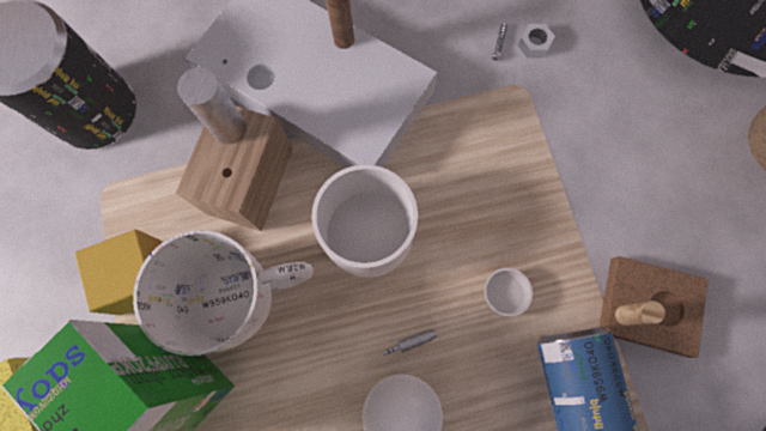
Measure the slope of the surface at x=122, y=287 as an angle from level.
roughly 0°
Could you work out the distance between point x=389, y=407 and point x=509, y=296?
roughly 5 in
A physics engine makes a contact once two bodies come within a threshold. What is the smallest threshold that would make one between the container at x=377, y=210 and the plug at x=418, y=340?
roughly 2 in
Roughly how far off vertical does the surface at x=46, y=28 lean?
roughly 90°
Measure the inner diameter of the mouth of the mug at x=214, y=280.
roughly 3 in
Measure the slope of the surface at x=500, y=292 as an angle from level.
roughly 0°
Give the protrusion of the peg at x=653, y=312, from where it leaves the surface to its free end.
roughly 2 in
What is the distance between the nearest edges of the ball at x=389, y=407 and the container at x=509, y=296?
roughly 3 in
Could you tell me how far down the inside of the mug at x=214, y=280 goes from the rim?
roughly 3 in
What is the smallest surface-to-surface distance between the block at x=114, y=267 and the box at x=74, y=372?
roughly 1 in
